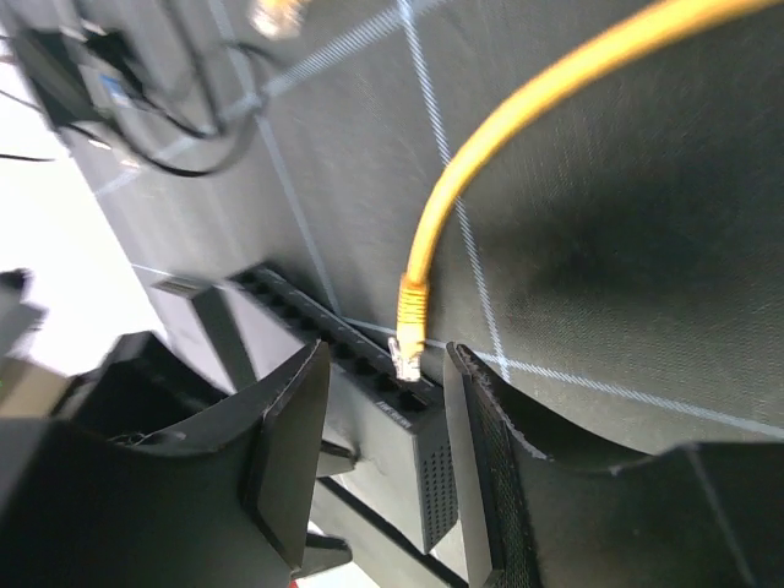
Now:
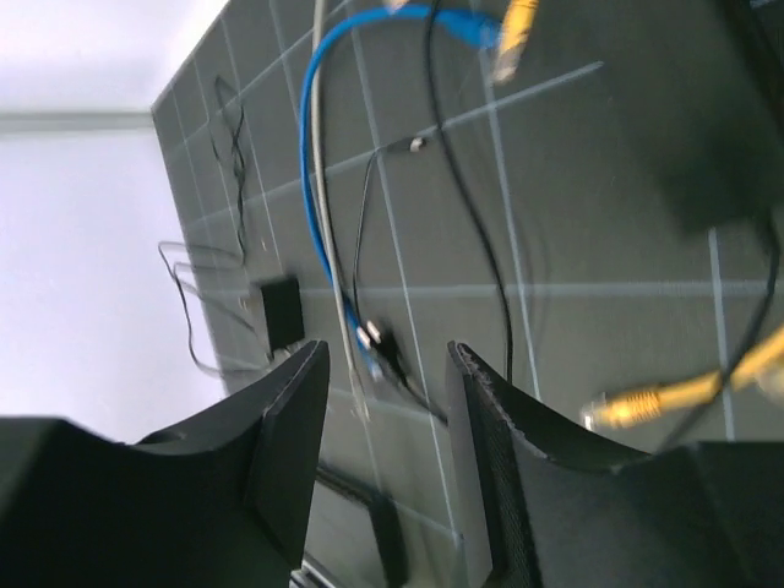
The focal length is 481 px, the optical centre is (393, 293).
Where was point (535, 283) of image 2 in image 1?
out of view
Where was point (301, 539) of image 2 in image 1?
on the gripper
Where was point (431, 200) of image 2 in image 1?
out of view
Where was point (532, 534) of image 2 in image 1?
on the gripper
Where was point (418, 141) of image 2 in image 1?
out of view
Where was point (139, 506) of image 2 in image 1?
on the gripper
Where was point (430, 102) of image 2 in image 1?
out of view
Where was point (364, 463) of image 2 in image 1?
[184, 248]
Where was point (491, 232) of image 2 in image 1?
out of view
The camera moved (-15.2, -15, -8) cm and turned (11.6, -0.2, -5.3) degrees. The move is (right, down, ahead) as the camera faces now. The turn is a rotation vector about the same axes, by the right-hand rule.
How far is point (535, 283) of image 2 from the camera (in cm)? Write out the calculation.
In image 1: out of view, so can't triangulate
Estimated depth ≈ 27.2 cm
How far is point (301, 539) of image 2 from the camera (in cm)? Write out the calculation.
In image 1: it moves with the camera, so can't triangulate
Estimated depth ≈ 11.0 cm
